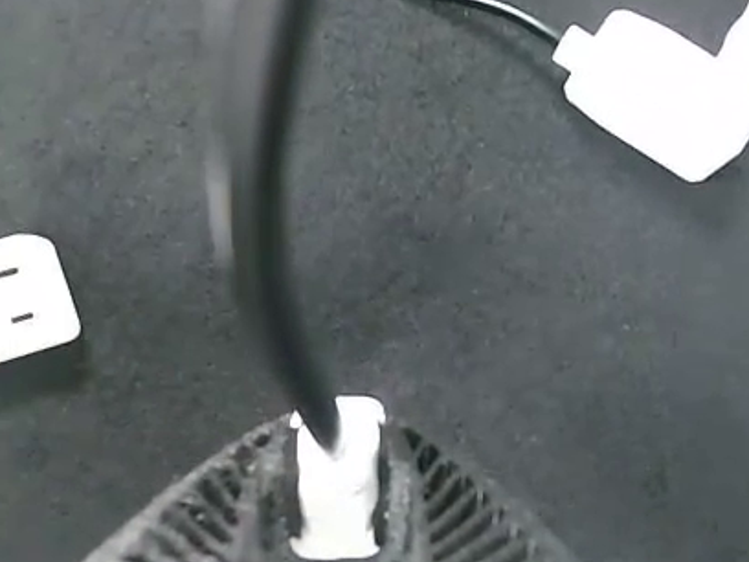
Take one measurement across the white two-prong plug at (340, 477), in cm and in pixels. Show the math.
Real size ≈ 1.2 cm
Edge pixels: (298, 477), (377, 477)
Apparent size = 377 - 298 = 79 px
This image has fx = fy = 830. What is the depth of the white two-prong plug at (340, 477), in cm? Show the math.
Depth = focal length · real size / apparent size = 830 · 1.2 / 79 = 12.6 cm
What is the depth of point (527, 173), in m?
0.242
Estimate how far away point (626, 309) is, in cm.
24.1
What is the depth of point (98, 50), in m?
0.237
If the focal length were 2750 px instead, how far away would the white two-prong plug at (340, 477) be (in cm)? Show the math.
Depth = focal length · real size / apparent size = 2750 · 1.2 / 79 = 41.8 cm
